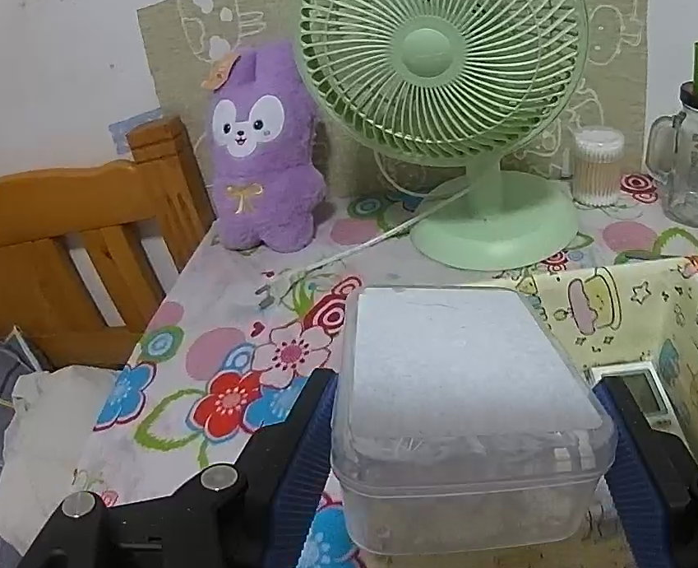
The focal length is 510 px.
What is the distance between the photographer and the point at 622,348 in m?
0.291

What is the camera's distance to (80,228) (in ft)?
2.248

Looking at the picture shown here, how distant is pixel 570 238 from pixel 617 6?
0.881 ft

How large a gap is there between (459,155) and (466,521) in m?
0.333

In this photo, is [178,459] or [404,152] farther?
[404,152]

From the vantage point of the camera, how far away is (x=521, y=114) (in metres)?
0.336

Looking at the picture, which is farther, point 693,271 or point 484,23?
point 484,23

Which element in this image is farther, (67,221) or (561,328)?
(67,221)

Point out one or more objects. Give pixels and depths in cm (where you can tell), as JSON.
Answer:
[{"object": "cotton-swab jar", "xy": [597, 165], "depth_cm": 46.9}, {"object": "purple plush", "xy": [266, 160], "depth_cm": 50.7}, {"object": "clear lidded plastic box", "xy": [468, 399]}, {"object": "green fan", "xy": [443, 62], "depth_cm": 30.7}, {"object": "screen", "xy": [640, 391]}]

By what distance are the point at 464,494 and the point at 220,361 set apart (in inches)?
14.40

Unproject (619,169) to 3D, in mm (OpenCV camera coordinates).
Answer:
(281, -121, 468)

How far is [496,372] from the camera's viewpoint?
110 millimetres

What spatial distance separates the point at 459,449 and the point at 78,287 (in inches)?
33.37

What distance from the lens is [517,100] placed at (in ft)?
1.044

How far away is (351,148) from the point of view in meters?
0.588

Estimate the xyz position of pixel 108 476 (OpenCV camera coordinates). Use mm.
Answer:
(-197, 150, 349)

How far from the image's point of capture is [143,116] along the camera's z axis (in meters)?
0.604

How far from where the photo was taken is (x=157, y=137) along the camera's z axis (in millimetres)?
569
